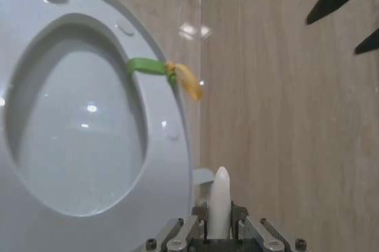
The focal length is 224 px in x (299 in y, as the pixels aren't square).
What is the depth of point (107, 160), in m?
0.420
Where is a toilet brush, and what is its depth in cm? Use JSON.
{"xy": [219, 197], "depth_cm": 19.1}
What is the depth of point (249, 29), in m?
0.809
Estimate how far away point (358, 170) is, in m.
0.479
